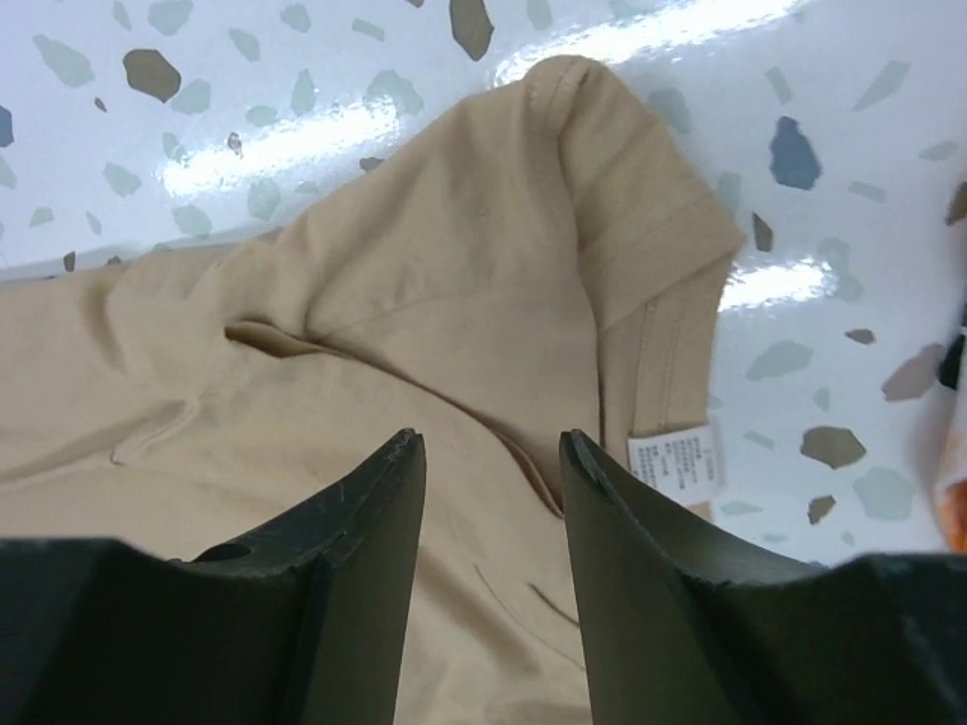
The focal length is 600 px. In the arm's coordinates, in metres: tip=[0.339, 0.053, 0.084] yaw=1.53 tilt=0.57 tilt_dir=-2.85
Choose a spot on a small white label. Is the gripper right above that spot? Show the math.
Small white label: at (676, 464)
Spot straight below the gripper: (529, 362)
Gap right in the picture ≈ 0.054 m
Gap up in the picture ≈ -0.038 m
Picture right, in the arm's axes = (cos(yaw), sin(yaw)) = (cos(1.53), sin(1.53)) = (0.041, 0.999)
Picture up, in the arm's axes = (-sin(yaw), cos(yaw)) = (-0.999, 0.041)
Move = gap right × picture right + gap up × picture up = 0.054 × (0.041, 0.999) + (-0.038) × (-0.999, 0.041) = (0.040, 0.052) m
Target = tip + move = (0.339, 0.053) + (0.040, 0.052) = (0.379, 0.105) m
Distance to move = √(0.040² + 0.052²) = 0.066 m
Lined up (within 0.02 m)? 0.066 ≥ 0.02, so no
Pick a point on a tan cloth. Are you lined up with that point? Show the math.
Tan cloth: at (511, 286)
Spot straight below the gripper: (529, 362)
Gap right in the picture ≈ -0.006 m
Gap up in the picture ≈ 0.028 m
Picture right, in the arm's axes = (cos(yaw), sin(yaw)) = (cos(1.53), sin(1.53)) = (0.041, 0.999)
Picture up, in the arm's axes = (-sin(yaw), cos(yaw)) = (-0.999, 0.041)
Move = gap right × picture right + gap up × picture up = -0.006 × (0.041, 0.999) + 0.028 × (-0.999, 0.041) = (-0.028, -0.005) m
Target = tip + move = (0.339, 0.053) + (-0.028, -0.005) = (0.311, 0.048) m
Distance to move = √((-0.028)² + (-0.005)²) = 0.028 m
Lined up (within 0.02 m)? 0.028 ≥ 0.02, so no
